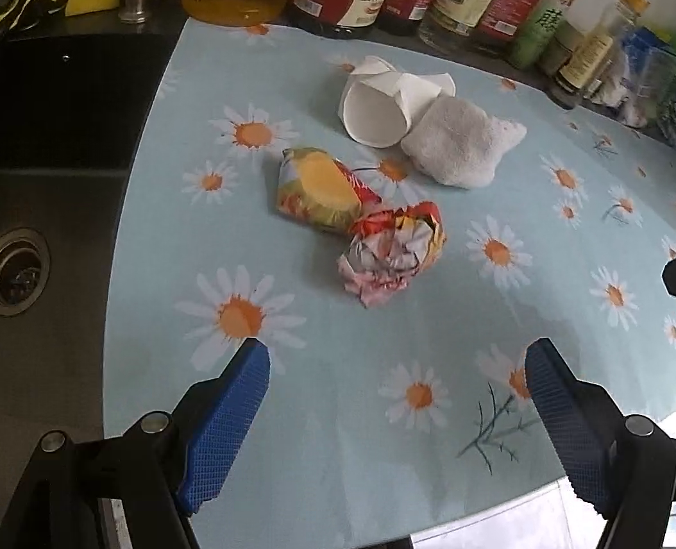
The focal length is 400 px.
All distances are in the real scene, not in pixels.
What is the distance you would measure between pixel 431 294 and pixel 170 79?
255 millimetres

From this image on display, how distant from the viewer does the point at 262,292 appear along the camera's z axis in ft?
0.702

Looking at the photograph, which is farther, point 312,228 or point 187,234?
point 312,228

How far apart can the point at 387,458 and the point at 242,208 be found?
6.44 inches

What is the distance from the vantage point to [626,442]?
6.1cm

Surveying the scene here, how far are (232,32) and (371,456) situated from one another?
366mm

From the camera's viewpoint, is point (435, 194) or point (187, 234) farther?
point (435, 194)

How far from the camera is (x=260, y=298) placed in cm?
21.2

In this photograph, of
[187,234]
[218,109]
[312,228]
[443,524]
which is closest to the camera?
[443,524]

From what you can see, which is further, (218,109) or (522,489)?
(218,109)

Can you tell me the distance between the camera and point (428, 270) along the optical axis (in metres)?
0.250

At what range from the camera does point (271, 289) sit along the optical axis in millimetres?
216

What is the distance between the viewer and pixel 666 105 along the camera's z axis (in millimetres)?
509

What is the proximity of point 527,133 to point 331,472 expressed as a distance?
378 millimetres

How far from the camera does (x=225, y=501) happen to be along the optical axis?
0.521 feet

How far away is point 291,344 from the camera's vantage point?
0.205 meters

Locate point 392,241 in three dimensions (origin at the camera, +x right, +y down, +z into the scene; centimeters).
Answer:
(2.8, -1.7, 20.1)

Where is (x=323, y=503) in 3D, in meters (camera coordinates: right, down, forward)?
(-0.011, 0.111, 0.170)

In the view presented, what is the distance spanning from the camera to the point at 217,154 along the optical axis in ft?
0.816

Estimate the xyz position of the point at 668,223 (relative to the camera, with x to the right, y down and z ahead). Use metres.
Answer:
(0.442, -0.061, 0.394)

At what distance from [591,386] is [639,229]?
40.1 cm

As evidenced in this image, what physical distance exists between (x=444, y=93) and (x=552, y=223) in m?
0.151

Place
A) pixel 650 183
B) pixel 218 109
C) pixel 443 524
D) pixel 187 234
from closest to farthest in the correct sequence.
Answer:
pixel 443 524 < pixel 187 234 < pixel 218 109 < pixel 650 183
